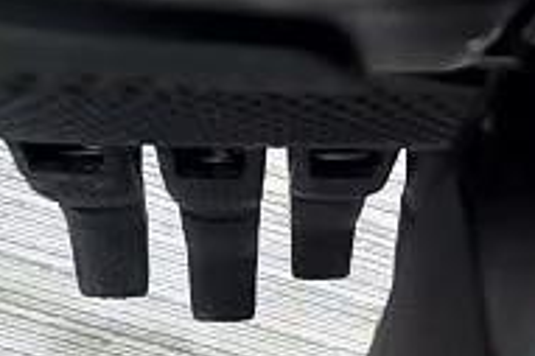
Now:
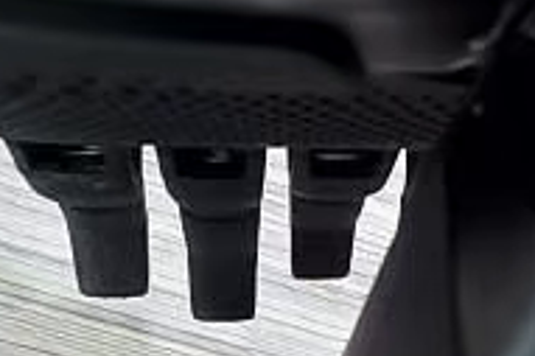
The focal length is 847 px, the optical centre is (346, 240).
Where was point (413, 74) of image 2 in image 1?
on the gripper
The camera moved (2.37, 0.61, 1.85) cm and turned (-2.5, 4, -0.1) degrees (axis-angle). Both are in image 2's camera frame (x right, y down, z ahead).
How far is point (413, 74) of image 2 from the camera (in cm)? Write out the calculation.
In image 1: it moves with the camera, so can't triangulate
Depth by eye ≈ 7.5 cm
